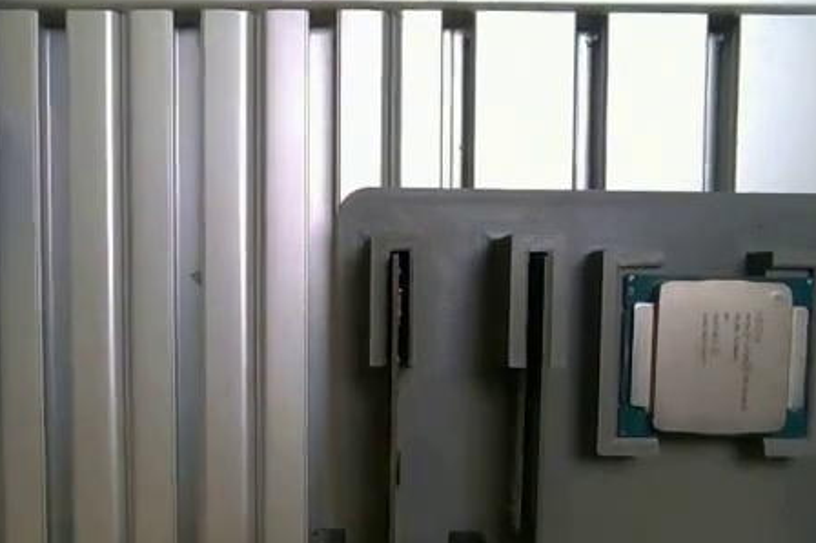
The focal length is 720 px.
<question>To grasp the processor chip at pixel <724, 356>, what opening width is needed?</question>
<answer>0.038 m wide.</answer>
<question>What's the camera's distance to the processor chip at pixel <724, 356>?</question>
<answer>Close to 0.195 m.</answer>
